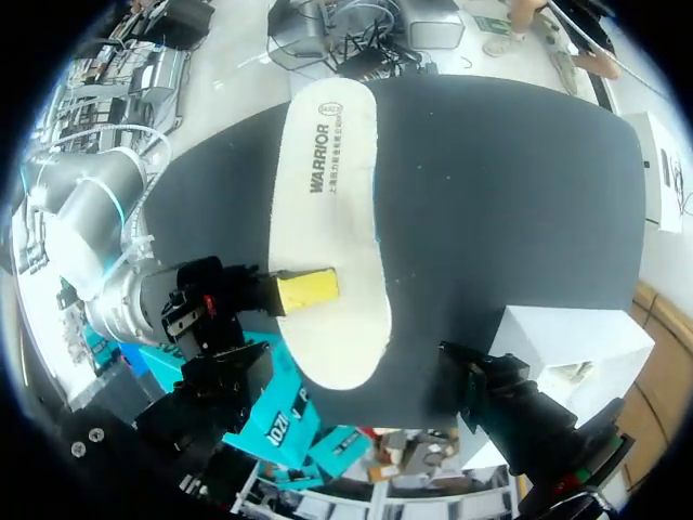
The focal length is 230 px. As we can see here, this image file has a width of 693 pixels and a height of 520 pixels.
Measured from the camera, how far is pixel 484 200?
25.6 centimetres

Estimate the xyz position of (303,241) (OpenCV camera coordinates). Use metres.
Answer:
(-0.034, -0.018, 0.151)

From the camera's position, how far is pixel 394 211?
11.35 inches

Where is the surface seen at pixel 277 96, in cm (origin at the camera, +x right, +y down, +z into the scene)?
(-39.4, -88.3, 89.6)

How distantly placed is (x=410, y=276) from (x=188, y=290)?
0.882 feet

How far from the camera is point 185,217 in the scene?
369 mm

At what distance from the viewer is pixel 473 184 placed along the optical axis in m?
0.253

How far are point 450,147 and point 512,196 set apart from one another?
10.7cm

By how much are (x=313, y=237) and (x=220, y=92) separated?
1.567 metres

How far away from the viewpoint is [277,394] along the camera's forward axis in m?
0.349

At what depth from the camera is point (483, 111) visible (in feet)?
0.697

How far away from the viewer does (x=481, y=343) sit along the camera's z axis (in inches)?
12.78

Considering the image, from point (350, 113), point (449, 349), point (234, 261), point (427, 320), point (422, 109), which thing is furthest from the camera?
point (234, 261)

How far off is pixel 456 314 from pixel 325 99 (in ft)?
1.052

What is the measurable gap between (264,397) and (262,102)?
4.270ft

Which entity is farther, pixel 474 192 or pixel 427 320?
pixel 427 320

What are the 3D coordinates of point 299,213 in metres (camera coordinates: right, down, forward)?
(-0.036, -0.036, 0.148)

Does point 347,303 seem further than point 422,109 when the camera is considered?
No

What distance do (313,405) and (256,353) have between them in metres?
0.482

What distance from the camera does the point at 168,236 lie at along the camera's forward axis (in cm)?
40.1

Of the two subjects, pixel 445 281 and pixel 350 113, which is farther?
pixel 445 281

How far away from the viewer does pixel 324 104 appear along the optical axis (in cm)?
13.3

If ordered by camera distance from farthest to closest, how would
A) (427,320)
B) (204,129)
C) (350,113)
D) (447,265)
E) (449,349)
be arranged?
(204,129), (427,320), (447,265), (350,113), (449,349)
